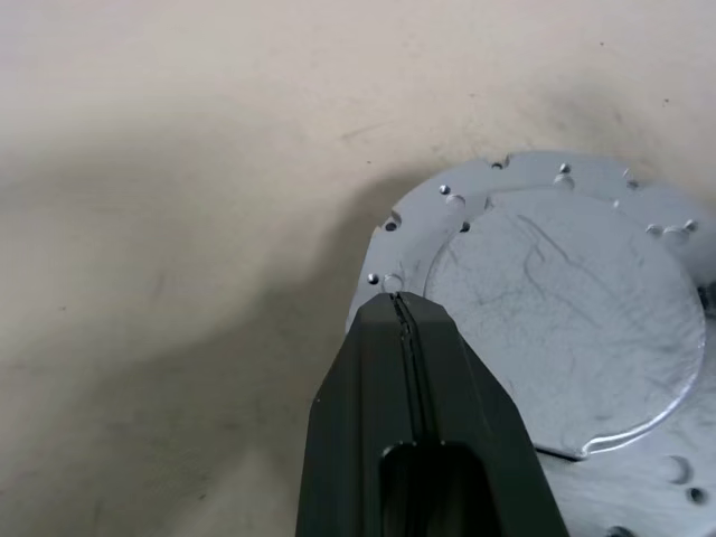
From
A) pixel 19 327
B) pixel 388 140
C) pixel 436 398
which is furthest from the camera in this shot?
pixel 388 140

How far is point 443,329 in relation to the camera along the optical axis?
0.073m

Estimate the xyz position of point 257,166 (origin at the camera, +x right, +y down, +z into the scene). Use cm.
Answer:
(-3.1, -3.4, 13.8)

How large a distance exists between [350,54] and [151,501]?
16.2cm

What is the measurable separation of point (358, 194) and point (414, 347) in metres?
0.085

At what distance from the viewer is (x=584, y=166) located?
126 millimetres

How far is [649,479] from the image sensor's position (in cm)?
8.2

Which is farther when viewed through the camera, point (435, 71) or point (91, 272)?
point (435, 71)

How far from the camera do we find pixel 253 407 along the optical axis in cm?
10.9

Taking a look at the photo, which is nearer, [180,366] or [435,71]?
[180,366]

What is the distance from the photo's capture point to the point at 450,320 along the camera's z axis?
7.6cm

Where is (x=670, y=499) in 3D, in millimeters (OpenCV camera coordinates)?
(58, 42, 81)

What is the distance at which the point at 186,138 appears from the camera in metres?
0.135

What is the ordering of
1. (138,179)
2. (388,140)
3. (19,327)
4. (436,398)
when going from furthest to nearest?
(388,140) → (138,179) → (19,327) → (436,398)

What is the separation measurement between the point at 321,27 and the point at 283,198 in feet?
0.273

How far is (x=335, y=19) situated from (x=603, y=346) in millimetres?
157

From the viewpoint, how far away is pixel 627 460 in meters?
0.084

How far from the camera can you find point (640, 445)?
0.280 ft

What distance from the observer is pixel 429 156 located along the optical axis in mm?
161

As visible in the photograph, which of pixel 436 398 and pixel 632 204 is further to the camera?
pixel 632 204

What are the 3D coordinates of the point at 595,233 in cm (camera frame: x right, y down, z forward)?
(6.0, -1.0, 11.0)

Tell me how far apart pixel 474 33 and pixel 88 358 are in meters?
0.199
